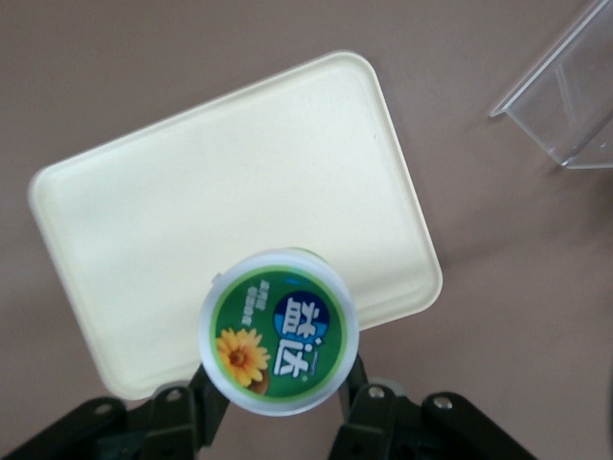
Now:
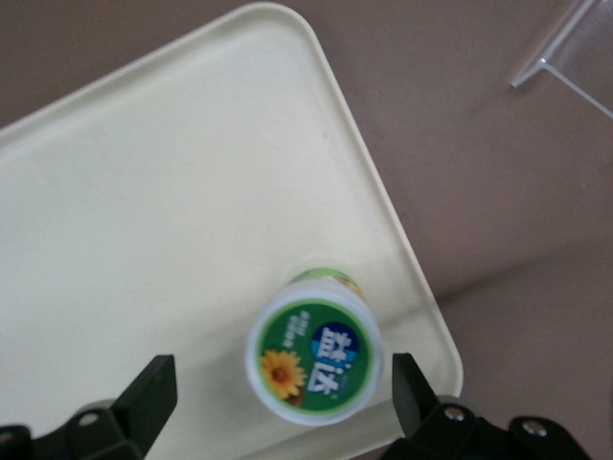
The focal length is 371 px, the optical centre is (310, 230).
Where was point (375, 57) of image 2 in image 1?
[410, 91]
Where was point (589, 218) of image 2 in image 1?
[524, 199]
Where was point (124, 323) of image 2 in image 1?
[242, 241]
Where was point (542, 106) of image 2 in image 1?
[505, 130]
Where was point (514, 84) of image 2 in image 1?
[491, 115]
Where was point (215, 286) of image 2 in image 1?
[301, 222]
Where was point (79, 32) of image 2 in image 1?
[224, 56]
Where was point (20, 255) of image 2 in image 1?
[178, 195]
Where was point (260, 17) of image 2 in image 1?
[341, 59]
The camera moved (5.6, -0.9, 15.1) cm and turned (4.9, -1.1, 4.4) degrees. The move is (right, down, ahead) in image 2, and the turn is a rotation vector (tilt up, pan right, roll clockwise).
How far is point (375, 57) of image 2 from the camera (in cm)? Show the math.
Match in image 1: (410, 91)
Lens distortion: small
With the camera's turn undone = (410, 91) rotated by (-4.9, 1.1, -4.4) degrees = (405, 118)
Shift in y = 118 − 57 = 61 px
Pixels from centre = 118 − 230 = -112 px
Depth = (focal length × move down − pixels from centre × move ahead) ÷ shift = (371 × (-0.9) − (-112) × 15.1) ÷ 61 = (-333.9 − (-1691.2)) ÷ 61 = 1357.3 ÷ 61 = 22.3 cm
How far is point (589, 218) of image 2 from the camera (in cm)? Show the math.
Match in image 1: (524, 199)
Lens distortion: small
With the camera's turn undone = (524, 199) rotated by (-4.9, 1.1, -4.4) degrees = (531, 214)
Shift in x = 531 − 589 = -58 px
Pixels from centre = 531 − 310 = 221 px
Depth = (focal length × move right − pixels from centre × move ahead) ÷ shift = (371 × 5.6 − 221 × 15.1) ÷ (-58) = (2077.6 − 3337.1) ÷ (-58) = -1259.5 ÷ (-58) = 21.7 cm
